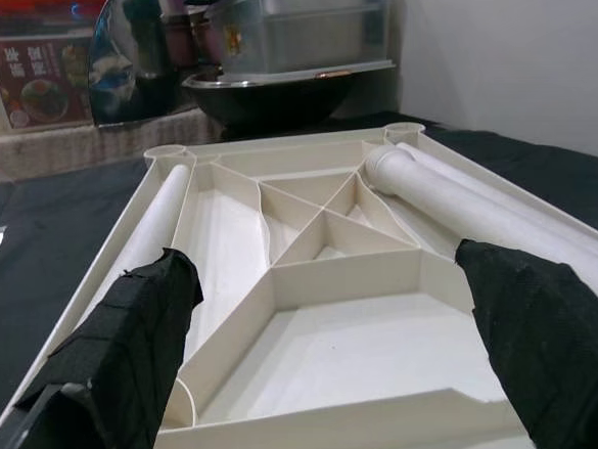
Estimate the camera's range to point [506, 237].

Approx. 257mm

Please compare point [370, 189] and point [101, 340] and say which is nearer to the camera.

Point [101, 340]

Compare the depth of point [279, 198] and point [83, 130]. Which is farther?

Point [83, 130]

